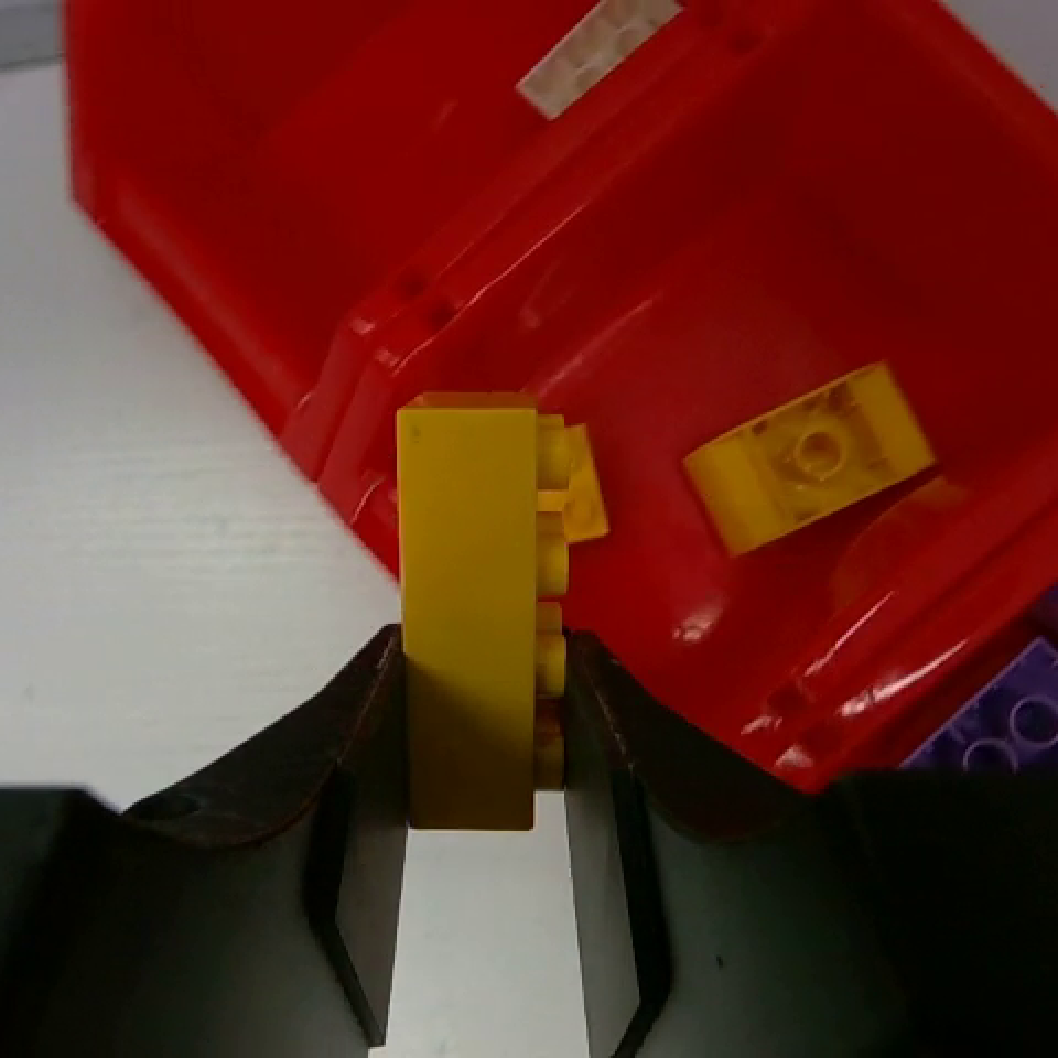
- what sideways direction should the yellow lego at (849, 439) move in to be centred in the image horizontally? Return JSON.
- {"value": "left"}
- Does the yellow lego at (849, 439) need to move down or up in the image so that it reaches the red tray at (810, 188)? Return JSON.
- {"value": "up"}
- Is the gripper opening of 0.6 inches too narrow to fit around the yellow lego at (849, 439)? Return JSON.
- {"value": true}
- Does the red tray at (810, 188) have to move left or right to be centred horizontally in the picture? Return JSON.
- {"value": "left"}
